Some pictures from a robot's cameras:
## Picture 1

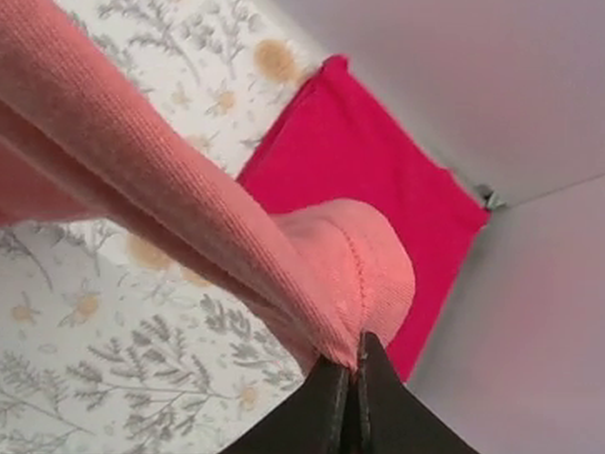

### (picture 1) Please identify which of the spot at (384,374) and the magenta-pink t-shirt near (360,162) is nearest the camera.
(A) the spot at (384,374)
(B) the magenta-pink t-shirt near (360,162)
A

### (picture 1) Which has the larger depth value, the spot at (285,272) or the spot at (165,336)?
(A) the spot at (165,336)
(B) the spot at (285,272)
A

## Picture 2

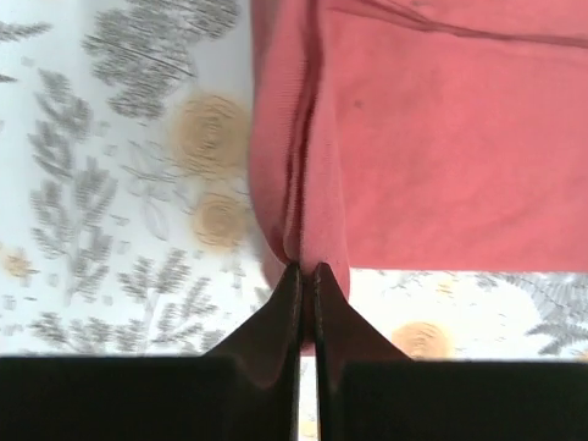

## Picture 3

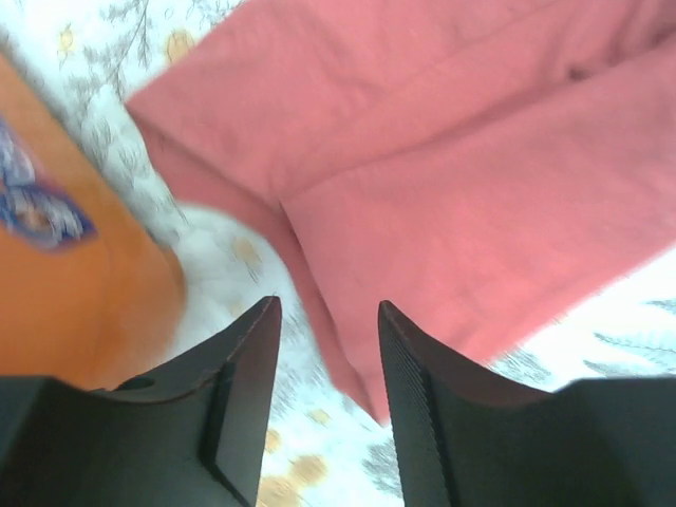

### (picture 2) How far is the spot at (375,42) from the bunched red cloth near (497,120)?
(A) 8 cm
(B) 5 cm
A

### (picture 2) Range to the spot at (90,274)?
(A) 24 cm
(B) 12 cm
A

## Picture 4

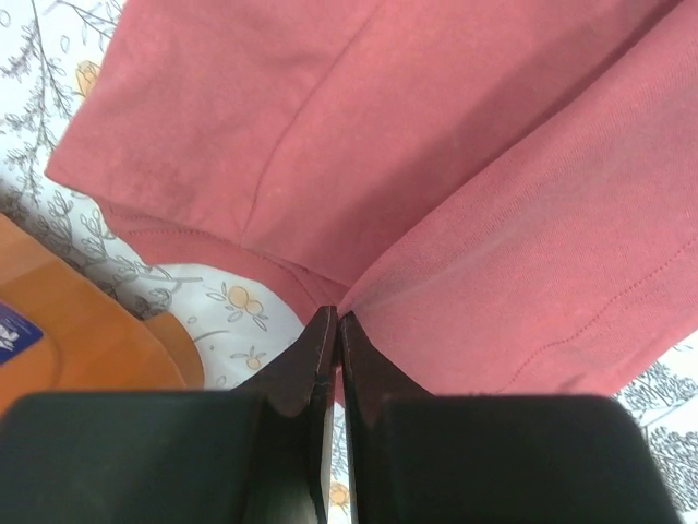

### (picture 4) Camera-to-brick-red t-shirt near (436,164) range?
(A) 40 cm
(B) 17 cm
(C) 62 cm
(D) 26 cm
B

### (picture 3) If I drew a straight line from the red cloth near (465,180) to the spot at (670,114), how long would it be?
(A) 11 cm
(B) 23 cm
A

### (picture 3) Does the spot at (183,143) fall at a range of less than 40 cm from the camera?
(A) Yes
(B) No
A

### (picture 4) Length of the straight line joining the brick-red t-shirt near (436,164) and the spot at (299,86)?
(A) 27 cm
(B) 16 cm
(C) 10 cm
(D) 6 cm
D

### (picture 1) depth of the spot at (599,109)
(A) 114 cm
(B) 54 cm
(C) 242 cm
B

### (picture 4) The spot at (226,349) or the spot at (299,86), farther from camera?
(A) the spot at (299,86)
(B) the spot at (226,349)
B

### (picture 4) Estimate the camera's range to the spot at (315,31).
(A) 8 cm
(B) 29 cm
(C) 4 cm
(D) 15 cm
D

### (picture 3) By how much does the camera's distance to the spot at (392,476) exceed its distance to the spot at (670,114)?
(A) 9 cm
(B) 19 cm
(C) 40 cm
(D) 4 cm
A

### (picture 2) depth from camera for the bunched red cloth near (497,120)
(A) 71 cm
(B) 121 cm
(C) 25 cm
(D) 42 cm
C

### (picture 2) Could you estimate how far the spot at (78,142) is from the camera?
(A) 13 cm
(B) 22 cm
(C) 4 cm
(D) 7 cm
B

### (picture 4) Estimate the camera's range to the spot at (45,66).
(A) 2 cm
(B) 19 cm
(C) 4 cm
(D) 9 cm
B

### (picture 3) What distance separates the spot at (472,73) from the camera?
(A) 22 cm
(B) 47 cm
A

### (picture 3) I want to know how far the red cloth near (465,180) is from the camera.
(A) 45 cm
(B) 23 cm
B

